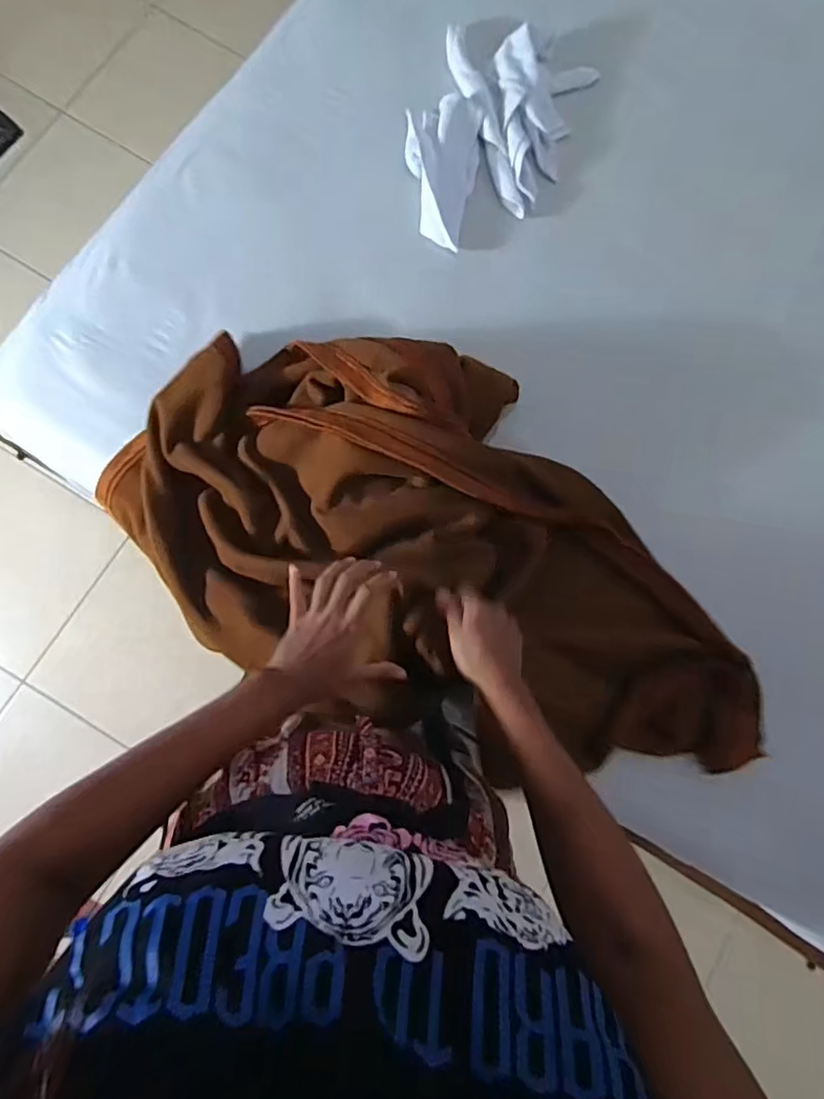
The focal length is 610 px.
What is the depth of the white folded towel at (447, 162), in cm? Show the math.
Opposite edges: (451, 92), (449, 251)
Physical size ~ 24.0 cm
Size in the image = sqrt((451 - 449)**2 + (251 - 92)**2) = 159 px
Distance from the camera = focal length * physical size / size in the image = 610 * 24.0 / 159 = 92.1 cm
